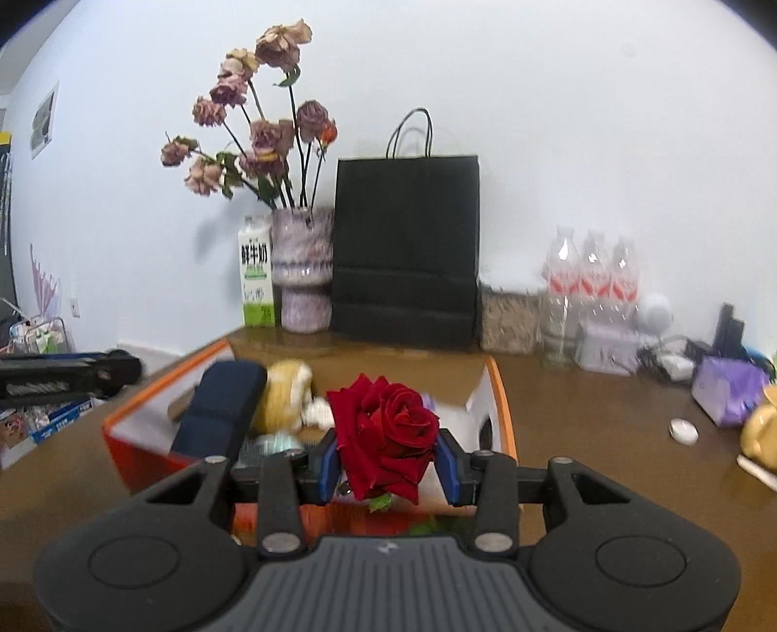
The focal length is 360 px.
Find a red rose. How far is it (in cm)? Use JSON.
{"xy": [387, 433], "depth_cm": 12.4}
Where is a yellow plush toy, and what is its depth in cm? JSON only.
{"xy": [287, 394], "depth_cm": 35.1}
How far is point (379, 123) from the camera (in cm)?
61.5
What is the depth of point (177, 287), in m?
0.91
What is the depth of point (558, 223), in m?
0.59
